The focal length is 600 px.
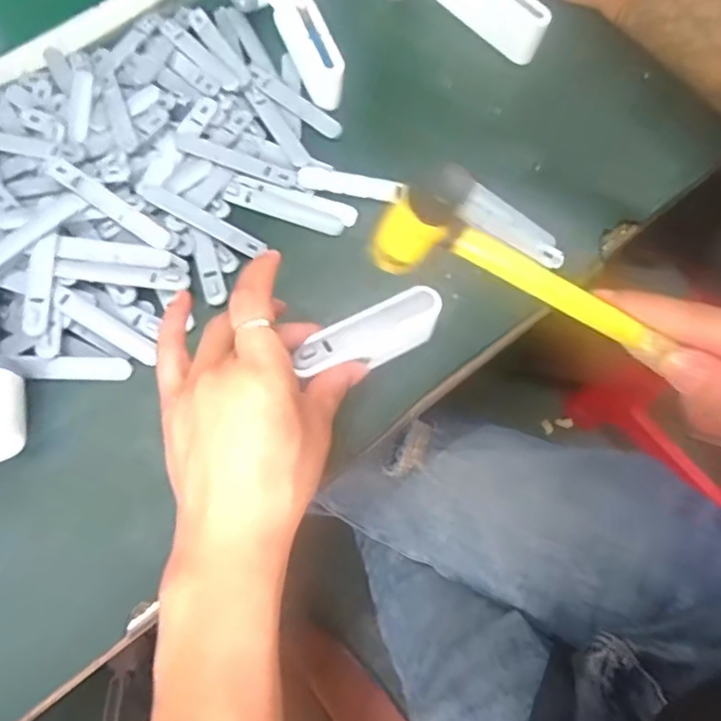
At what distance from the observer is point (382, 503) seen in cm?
48.2

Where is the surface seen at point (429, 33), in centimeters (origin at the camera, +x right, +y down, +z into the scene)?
(5.8, -27.6, 50.8)

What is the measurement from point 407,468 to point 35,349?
27.6cm

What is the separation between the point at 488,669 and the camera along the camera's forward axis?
0.429 meters

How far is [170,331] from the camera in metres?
0.334

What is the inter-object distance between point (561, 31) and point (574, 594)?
17.99 inches

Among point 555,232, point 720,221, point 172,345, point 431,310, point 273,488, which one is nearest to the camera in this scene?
point 273,488

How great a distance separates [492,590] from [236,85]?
1.451 ft

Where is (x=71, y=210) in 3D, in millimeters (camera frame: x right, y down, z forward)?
(-195, -101, 406)

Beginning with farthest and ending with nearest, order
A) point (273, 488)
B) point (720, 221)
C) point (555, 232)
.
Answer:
point (720, 221) > point (555, 232) > point (273, 488)

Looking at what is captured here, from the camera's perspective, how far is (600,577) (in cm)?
44.0

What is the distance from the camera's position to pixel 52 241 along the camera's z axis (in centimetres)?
39.8

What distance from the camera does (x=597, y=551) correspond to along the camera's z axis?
1.428ft

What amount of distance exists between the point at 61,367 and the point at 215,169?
177 mm

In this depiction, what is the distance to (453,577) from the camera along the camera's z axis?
1.609 ft

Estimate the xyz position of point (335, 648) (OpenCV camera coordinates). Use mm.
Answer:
(-36, 410, 859)

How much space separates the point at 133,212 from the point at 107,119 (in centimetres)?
9.0

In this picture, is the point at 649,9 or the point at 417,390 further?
the point at 649,9

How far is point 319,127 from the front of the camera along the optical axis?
0.465 m

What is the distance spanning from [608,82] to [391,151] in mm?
196

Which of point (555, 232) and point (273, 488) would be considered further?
point (555, 232)

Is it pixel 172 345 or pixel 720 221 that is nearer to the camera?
pixel 172 345

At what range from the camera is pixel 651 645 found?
41.8 centimetres
